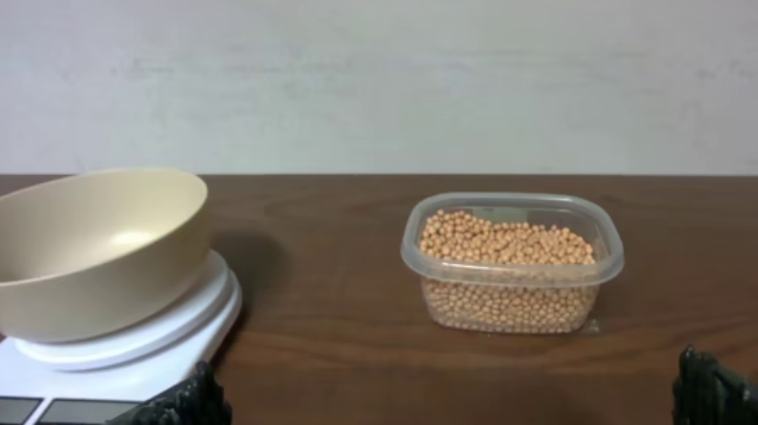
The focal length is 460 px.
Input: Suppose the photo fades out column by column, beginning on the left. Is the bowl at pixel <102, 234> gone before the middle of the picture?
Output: yes
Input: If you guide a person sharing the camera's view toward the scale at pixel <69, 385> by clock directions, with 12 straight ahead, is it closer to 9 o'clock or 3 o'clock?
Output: 9 o'clock
